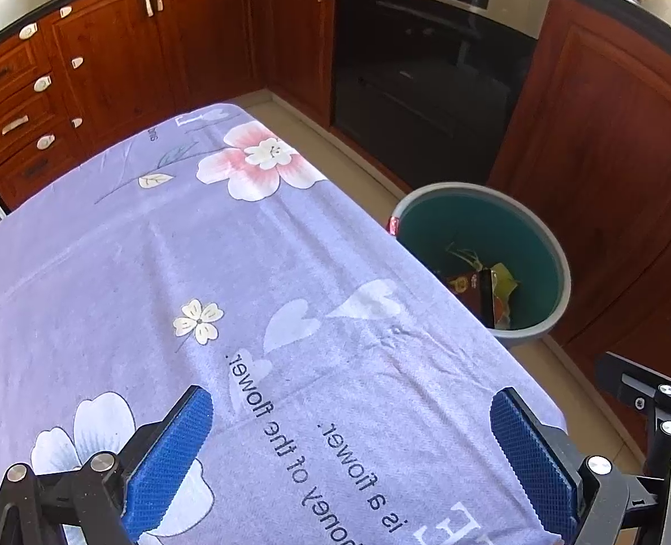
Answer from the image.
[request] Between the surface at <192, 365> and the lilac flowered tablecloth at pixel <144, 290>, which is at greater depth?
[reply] The lilac flowered tablecloth at pixel <144, 290>.
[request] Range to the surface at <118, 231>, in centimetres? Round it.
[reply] 31 cm.
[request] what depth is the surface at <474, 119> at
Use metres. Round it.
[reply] 0.63 m.
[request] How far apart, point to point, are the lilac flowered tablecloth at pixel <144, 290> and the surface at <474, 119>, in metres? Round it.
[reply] 0.67 m.
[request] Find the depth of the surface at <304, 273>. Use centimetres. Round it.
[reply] 28 cm.
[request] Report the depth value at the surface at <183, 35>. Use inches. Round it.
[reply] 39 in.
